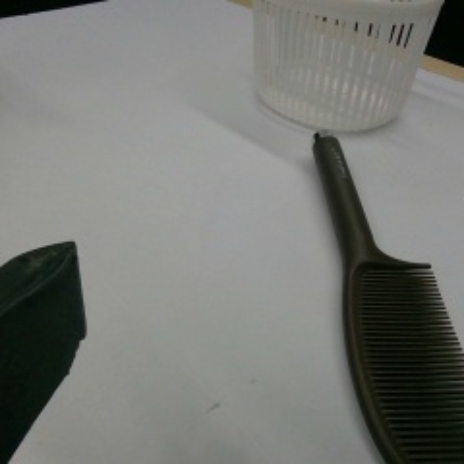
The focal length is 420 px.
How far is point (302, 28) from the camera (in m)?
0.282
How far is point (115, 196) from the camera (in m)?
0.260
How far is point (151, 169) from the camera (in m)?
0.283
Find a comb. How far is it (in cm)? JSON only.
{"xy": [406, 356], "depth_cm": 17.4}
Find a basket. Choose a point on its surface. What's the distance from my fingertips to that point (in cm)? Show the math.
Where the fingertips would meet: at (283, 255), depth ≈ 11.2 cm
Basket: at (339, 58), depth ≈ 28.2 cm
Forward = object depth - fingertip depth = 28.2 - 11.2 = 17.0 cm
Right of the fingertips ≈ 5.1 cm
Down from the fingertips ≈ -12.3 cm
Straight-line distance = √(forward² + right² + down²) = √(17.0² + 5.1² + (-12.3)²) = 21.6 cm
